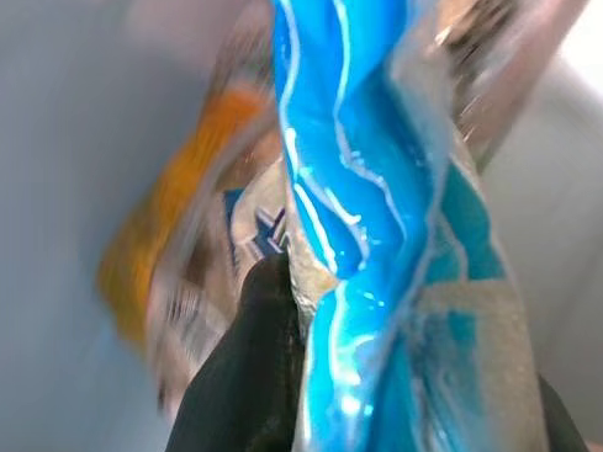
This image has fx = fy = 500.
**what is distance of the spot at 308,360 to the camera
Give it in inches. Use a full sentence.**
The camera sees the spot at 308,360 at a depth of 2.4 inches.

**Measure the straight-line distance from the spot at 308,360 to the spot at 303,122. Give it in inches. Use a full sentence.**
A string stretched from the spot at 308,360 to the spot at 303,122 would measure 1.2 inches.

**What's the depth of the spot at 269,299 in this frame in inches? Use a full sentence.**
The depth of the spot at 269,299 is 2.8 inches.

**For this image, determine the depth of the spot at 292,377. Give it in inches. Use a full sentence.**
From the lens, the spot at 292,377 is about 2.5 inches away.

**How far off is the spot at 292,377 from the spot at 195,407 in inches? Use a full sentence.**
The real-world distance between the spot at 195,407 and the spot at 292,377 is approximately 0.5 inches.

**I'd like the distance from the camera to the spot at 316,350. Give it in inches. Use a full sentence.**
Looking through the camera, the spot at 316,350 is about 2.4 inches away.

